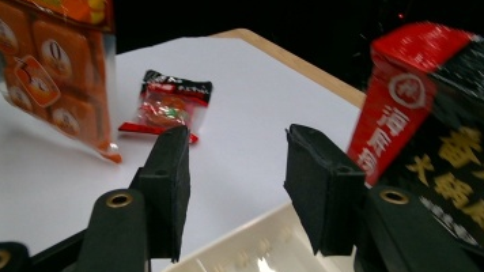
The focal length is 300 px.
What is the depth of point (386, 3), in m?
1.71
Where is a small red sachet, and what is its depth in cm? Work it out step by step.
Location: (169, 108)
Edge pixels: (138, 100), (205, 115)
Size in pixels = √((205 − 138)² + (115 − 100)²) = 69 px
True size ≈ 10.3 cm
Distance from the camera = focal length × true size ÷ size in pixels = 300 × 10.3 ÷ 69 = 44.8 cm
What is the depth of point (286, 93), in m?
0.50
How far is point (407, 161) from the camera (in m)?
0.20
